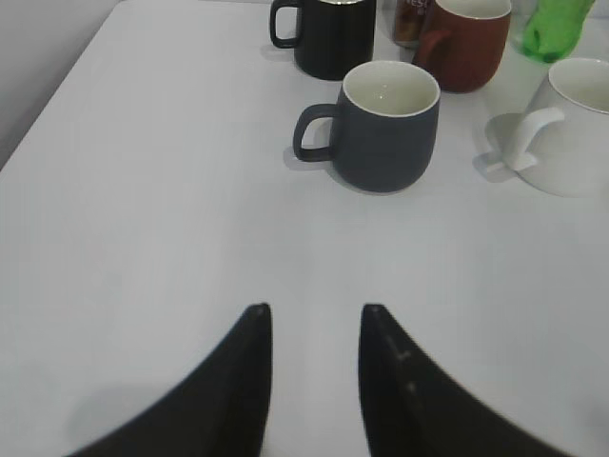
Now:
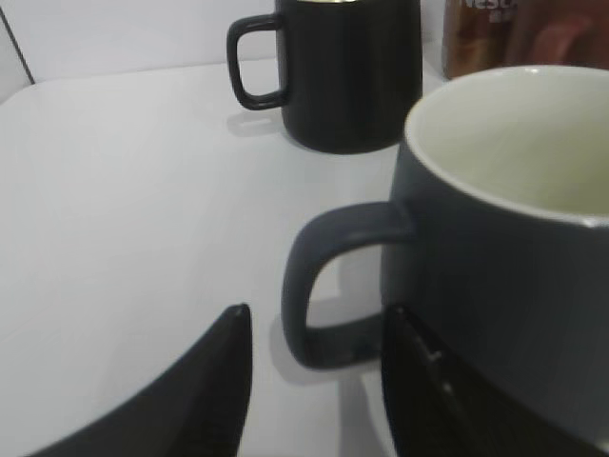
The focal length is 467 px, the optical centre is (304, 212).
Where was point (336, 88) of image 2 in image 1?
[325, 44]
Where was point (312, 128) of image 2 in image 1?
[310, 63]
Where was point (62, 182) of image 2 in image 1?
[170, 73]
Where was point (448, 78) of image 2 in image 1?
[394, 40]
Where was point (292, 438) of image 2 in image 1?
[290, 184]
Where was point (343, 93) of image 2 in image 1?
[328, 48]
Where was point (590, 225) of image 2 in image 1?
[380, 113]
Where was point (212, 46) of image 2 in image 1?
out of view
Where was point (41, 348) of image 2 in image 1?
[187, 148]
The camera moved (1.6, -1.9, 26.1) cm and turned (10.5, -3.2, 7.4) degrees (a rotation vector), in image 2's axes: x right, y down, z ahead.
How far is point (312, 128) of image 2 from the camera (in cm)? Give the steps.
In image 1: (310, 63)
Lens distortion: small
Corrected for the turn = (310, 63) rotated by (-10.5, 3.2, -7.4) degrees = (322, 152)
Disparity in y = 152 - 128 = 24 px
Pixels from centre = 152 - 212 = -60 px
Depth = (focal length * move down - pixels from centre * move ahead) / disparity = (467 * (-1.9) - (-60) * 26.1) / 24 = (-887.3 - (-1566)) / 24 = 678.7 / 24 = 28.3 cm
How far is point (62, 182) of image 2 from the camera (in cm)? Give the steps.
In image 1: (170, 73)
Lens distortion: small
Corrected for the turn = (170, 73) rotated by (-10.5, 3.2, -7.4) degrees = (191, 179)
Disparity in x = 191 - 62 = 129 px
Pixels from centre = 191 - 304 = -113 px
Depth = (focal length * move right - pixels from centre * move ahead) / disparity = (467 * 1.6 - (-113) * 26.1) / 129 = (747.2 - (-2949.3)) / 129 = 3696.5 / 129 = 28.7 cm
